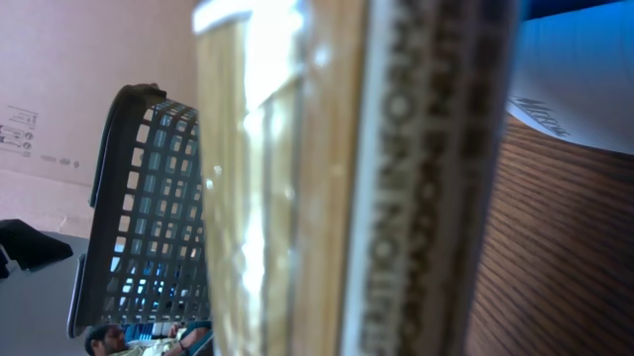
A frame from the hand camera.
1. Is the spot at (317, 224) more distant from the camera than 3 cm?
yes
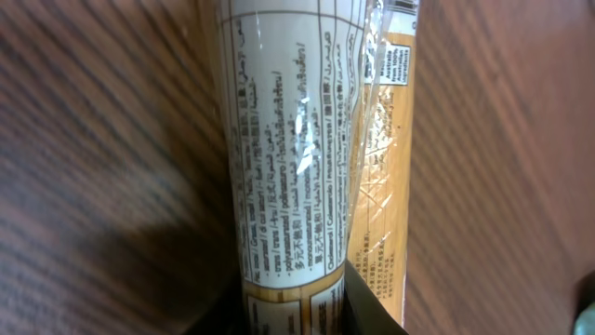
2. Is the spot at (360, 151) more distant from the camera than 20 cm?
no
